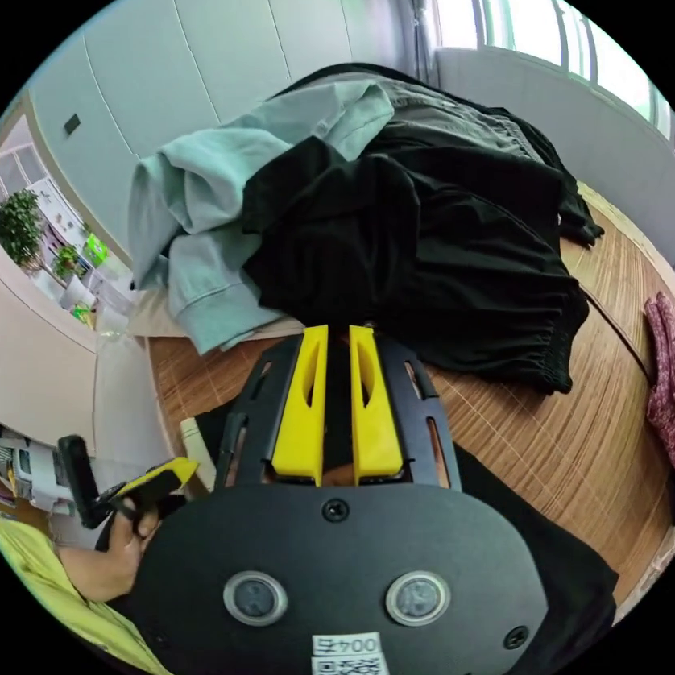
1. How far apart are the spot at pixel x=457, y=323 and the spot at pixel x=370, y=276 in real space, point to point (millimetres)?
Approximately 139 mm
2. How far apart are the spot at pixel x=417, y=301 and the spot at pixel x=256, y=289 in real space, point to point (millimetres)?
Approximately 235 mm
3. How far apart are the spot at pixel x=197, y=250 and the spot at pixel x=244, y=263 in real space, point to point (millimetres)?
Approximately 72 mm
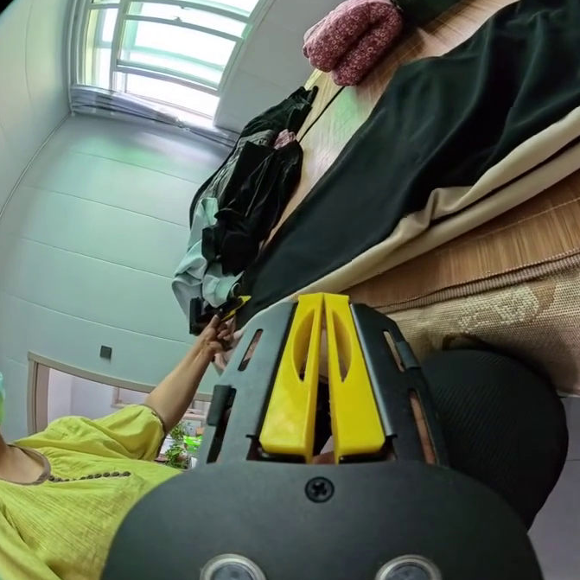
4. How far apart are the spot at pixel x=154, y=252 and the spot at pixel x=156, y=350 in real space, point to point (millimetres)?
Approximately 1067 mm
5. How far apart are the spot at pixel x=407, y=305 and the spot at pixel x=533, y=335 in real space, point to point (millimetres)?
Approximately 130 mm
6. How far apart are the spot at pixel x=292, y=191 and the spot at pixel x=284, y=488 in real space, point to point (millimetres)?
Approximately 872 mm
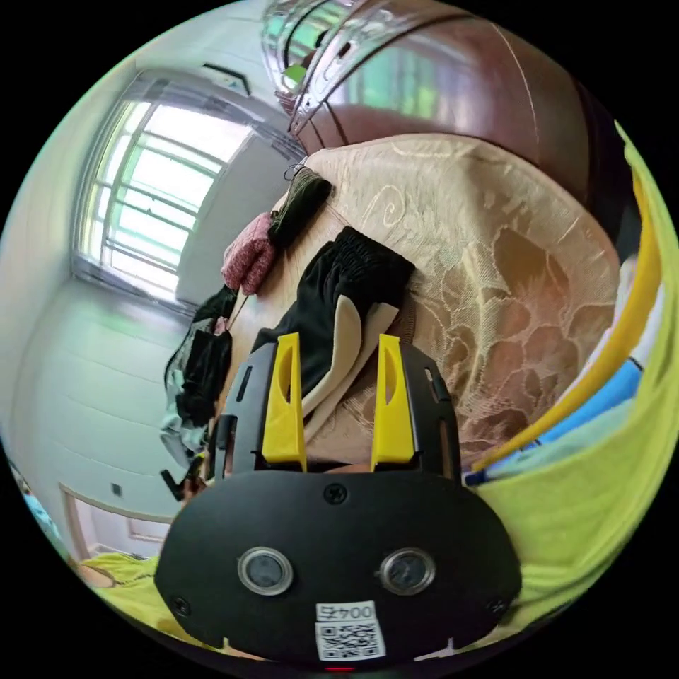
7. How far apart are the spot at pixel x=431, y=424 and the spot at pixel x=191, y=244 in real space, point to point (millimetres)?
Approximately 3372 mm
8. How far apart are the spot at pixel x=198, y=228 and the spot at pixel x=172, y=403 in real space, point to point (millimetres)?
Approximately 2416 mm
9. How far apart are the spot at pixel x=469, y=293 and the spot at pixel x=289, y=264 in real space, point to point (millimetres)?
Approximately 672 mm
